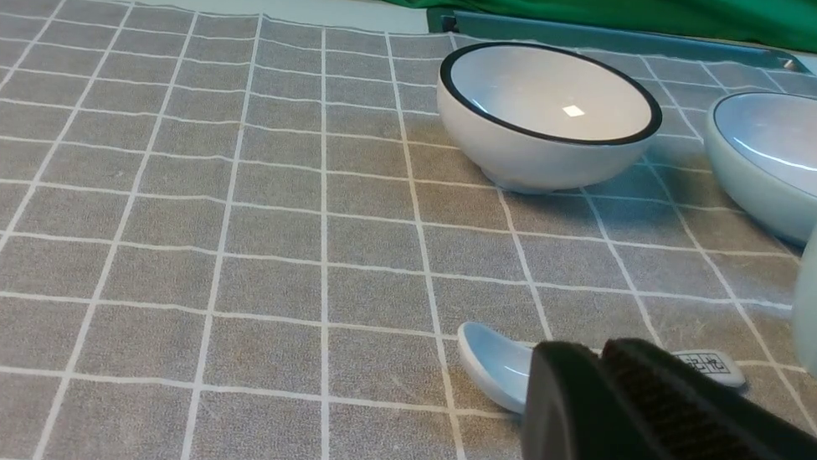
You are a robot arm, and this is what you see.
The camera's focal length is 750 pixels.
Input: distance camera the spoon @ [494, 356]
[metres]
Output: Its depth is about 0.280 m.
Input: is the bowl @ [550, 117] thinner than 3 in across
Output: Nope.
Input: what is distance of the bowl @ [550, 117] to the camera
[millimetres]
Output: 429 mm or so.
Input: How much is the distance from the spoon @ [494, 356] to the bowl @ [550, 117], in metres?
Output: It comes to 0.196 m.
